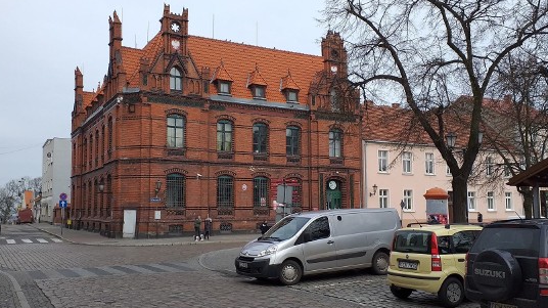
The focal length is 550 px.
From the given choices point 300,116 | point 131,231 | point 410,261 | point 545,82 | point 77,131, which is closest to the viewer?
point 410,261

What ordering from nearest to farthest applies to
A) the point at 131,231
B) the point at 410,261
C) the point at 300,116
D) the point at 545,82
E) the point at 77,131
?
the point at 410,261 < the point at 545,82 < the point at 131,231 < the point at 300,116 < the point at 77,131

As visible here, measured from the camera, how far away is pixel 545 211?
1794 inches

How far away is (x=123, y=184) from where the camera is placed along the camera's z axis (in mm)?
36521

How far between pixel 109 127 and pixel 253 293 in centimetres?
2995

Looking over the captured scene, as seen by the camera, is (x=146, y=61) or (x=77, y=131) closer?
(x=146, y=61)

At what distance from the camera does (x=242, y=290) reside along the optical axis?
1375 centimetres

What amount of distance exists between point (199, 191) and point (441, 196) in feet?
57.9

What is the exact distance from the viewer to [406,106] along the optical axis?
19568 millimetres

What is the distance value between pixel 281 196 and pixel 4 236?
27949 mm

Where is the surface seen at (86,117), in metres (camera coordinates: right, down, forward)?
(-17.64, -3.46, 51.94)

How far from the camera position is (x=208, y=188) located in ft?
126

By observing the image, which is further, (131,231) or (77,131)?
(77,131)

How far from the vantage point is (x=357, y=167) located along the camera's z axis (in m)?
44.8

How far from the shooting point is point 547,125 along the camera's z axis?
1470 cm

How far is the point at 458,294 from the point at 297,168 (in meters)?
31.1

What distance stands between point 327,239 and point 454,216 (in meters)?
5.14

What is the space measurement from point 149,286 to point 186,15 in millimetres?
28072

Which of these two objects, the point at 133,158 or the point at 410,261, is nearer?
the point at 410,261

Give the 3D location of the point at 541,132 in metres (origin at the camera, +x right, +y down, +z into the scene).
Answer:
(8.48, -0.68, 17.63)

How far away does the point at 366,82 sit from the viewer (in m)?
19.2

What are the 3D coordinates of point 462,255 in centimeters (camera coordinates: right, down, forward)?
(390, 209, 1144)

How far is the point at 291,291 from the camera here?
44.7 feet
